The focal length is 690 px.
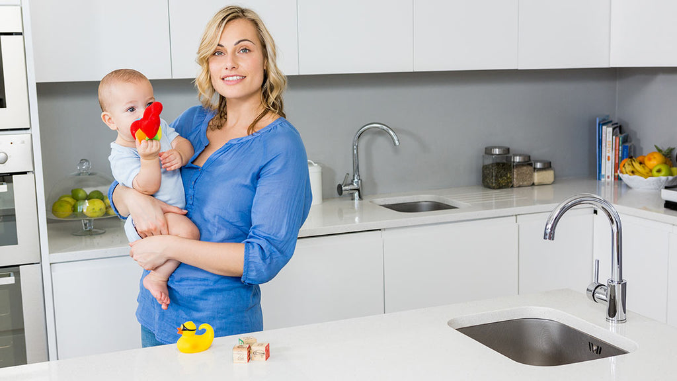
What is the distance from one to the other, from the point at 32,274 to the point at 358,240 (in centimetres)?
118

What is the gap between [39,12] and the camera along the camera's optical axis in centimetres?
247

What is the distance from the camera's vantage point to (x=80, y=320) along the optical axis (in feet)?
8.02

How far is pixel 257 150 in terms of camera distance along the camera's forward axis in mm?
1721

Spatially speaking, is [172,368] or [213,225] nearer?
[172,368]

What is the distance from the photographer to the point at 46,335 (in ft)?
7.91

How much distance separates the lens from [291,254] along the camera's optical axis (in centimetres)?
173

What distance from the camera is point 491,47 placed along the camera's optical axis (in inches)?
124

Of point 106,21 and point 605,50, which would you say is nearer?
point 106,21

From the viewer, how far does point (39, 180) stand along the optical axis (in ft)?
7.62

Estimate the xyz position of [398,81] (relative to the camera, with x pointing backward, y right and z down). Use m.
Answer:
(-3.38, 0.29, -0.53)

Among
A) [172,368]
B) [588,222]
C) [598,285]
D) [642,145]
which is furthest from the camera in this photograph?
[642,145]

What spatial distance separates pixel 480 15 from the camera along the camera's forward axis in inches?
122

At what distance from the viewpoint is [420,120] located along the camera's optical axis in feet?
11.3

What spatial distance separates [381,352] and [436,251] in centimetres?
143

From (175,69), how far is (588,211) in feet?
6.19

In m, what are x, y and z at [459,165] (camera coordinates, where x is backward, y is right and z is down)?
(-3.57, 0.62, -0.13)

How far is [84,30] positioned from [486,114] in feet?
6.58

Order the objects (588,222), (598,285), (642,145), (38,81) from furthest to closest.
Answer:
(642,145) > (588,222) > (38,81) > (598,285)

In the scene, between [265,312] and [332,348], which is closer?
[332,348]

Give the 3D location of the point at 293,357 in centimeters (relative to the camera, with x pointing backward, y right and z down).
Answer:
(-146, -10, 35)

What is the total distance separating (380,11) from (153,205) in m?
1.56

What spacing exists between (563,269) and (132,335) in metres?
1.86
